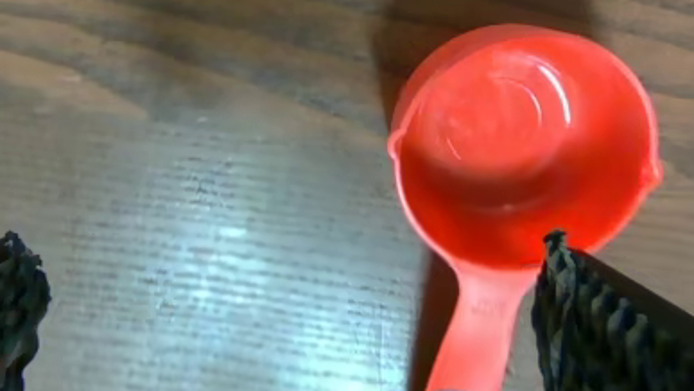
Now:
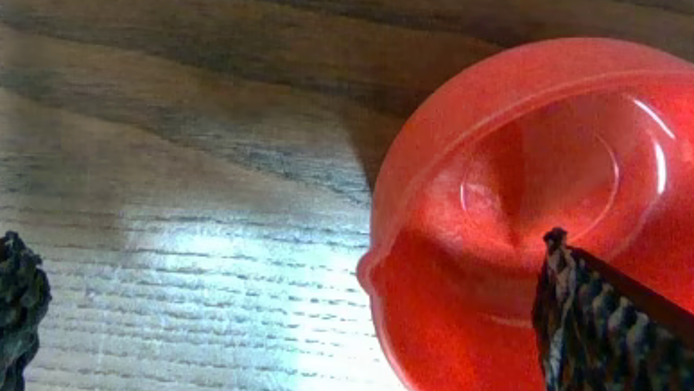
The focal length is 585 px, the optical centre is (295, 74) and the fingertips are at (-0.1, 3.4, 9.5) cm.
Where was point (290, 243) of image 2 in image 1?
[336, 161]
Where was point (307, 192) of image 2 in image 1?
[349, 127]
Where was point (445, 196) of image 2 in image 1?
[436, 130]
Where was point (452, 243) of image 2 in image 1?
[442, 159]
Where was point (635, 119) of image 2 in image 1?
[548, 79]
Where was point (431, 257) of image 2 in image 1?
[429, 168]
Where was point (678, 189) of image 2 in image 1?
[574, 121]
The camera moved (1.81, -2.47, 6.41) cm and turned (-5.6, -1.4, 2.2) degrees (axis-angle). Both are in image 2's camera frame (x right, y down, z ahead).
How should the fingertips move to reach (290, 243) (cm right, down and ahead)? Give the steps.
Same point in image 1: (336, 161)
Lens distortion: small
Corrected for the turn = (336, 161) rotated by (5.6, 1.4, -2.2) degrees = (352, 101)
Disparity in y = 101 − 243 = -142 px
Pixels from centre = 101 − 74 = 27 px
Depth = (focal length × move down − pixels from centre × move ahead) ÷ disparity = (585 × (-2.47) − 27 × 6.41) ÷ (-142) = (-1444.95 − 173.07) ÷ (-142) = -1618.02 ÷ (-142) = 11.4 cm
Right of the camera = (x − centre x) × depth ÷ focal length = (290 − 295) × 11.4 ÷ 585 = -0.1 cm
Down from the camera = (y − centre y) × depth ÷ focal length = (243 − 74) × 11.4 ÷ 585 = 3.3 cm
Offset = (right, down, depth) − fingertips = (-0.1, 3.3, 11.4) − (-0.1, 3.4, 9.5) = (0.0, -0.1, 1.9) cm
Between the fingers? no
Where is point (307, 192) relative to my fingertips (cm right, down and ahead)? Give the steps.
Same point in image 1: (349, 127)
Lens distortion: small
Corrected for the turn = (349, 127) rotated by (5.6, 1.4, -2.2) degrees = (364, 67)
Disparity in y = 67 − 192 = -125 px
Pixels from centre = 67 − 74 = -7 px
Depth = (focal length × move down − pixels from centre × move ahead) ÷ disparity = (585 × (-2.47) − (-7) × 6.41) ÷ (-125) = (-1444.95 − (-44.87)) ÷ (-125) = -1400.08 ÷ (-125) = 11.2 cm
Right of the camera = (x − centre x) × depth ÷ focal length = (307 − 295) × 11.2 ÷ 585 = 0.2 cm
Down from the camera = (y − centre y) × depth ÷ focal length = (192 − 74) × 11.2 ÷ 585 = 2.3 cm
Offset = (right, down, depth) − fingertips = (0.2, 2.3, 11.2) − (-0.1, 3.4, 9.5) = (0.3, -1.1, 1.7) cm
Between the fingers? no
